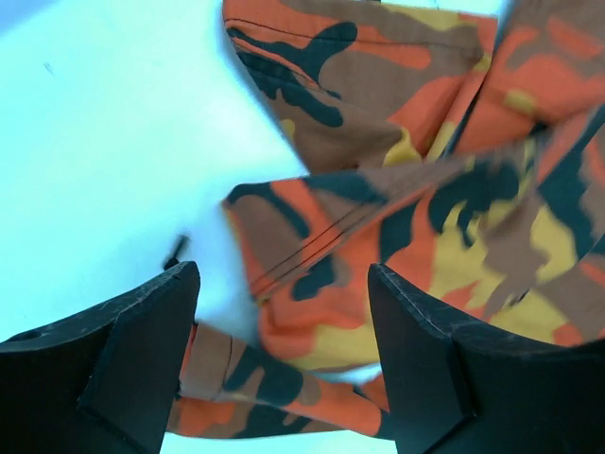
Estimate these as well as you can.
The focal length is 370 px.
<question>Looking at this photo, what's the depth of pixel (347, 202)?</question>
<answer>0.219 m</answer>
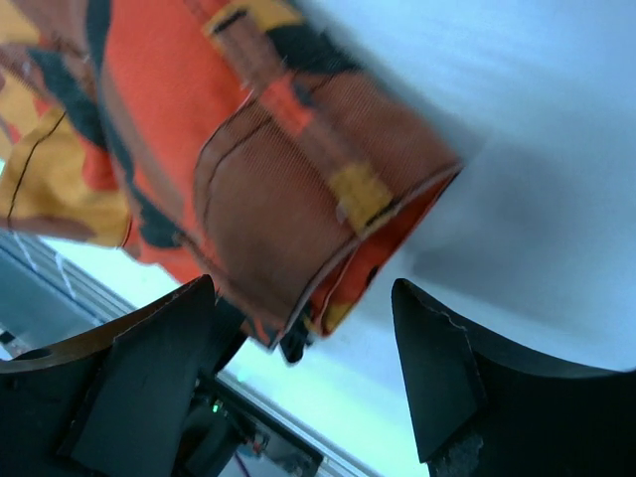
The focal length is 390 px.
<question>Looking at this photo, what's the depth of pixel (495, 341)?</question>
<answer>0.087 m</answer>
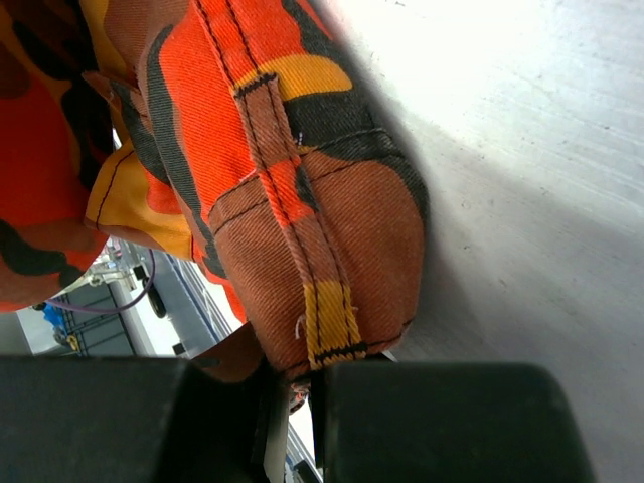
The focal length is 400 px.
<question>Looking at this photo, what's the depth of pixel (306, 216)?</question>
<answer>0.079 m</answer>
